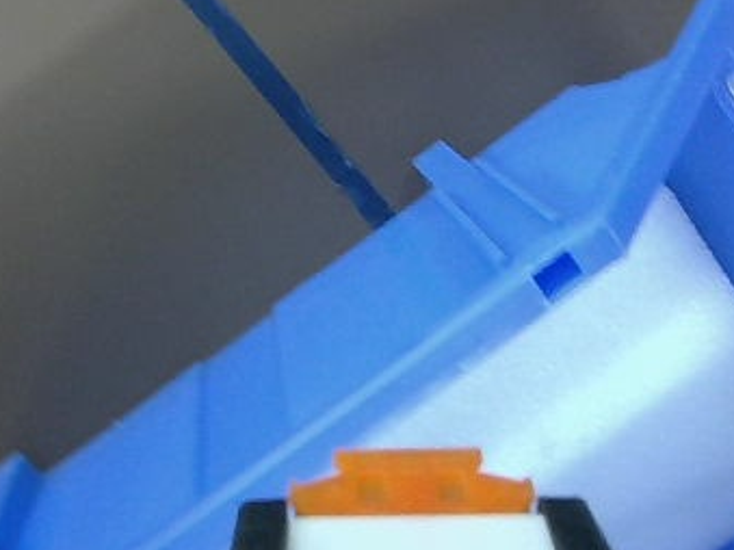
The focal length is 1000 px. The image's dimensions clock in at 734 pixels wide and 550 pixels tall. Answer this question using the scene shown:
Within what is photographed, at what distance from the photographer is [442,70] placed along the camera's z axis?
0.36 m

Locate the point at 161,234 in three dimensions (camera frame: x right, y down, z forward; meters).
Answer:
(-0.074, -0.015, 0.360)

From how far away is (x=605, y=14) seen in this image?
36.0 cm

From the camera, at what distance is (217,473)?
10.60 inches

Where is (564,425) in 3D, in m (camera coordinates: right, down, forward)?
(0.074, 0.056, 0.385)

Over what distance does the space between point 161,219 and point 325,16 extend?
0.09 meters

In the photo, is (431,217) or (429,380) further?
(431,217)

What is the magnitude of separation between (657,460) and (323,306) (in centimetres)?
15.1

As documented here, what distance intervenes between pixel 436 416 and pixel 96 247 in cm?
13.9

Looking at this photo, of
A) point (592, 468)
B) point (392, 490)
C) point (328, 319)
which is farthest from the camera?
point (592, 468)

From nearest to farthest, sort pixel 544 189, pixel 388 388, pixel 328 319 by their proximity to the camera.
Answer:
1. pixel 388 388
2. pixel 544 189
3. pixel 328 319

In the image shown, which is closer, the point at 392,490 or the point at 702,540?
the point at 392,490

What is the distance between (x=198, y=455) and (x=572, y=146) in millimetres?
143

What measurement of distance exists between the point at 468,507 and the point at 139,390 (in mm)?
246

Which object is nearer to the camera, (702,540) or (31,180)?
(31,180)

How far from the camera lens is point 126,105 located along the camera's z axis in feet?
1.13

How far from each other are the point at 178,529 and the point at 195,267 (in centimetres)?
13.7

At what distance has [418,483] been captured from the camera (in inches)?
6.20

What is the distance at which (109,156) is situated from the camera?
34.9 cm

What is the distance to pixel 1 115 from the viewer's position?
34.0 centimetres

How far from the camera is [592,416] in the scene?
38.5 centimetres

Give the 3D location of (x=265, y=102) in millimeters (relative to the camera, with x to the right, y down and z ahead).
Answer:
(-36, -61, 352)

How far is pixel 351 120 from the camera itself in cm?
35.8
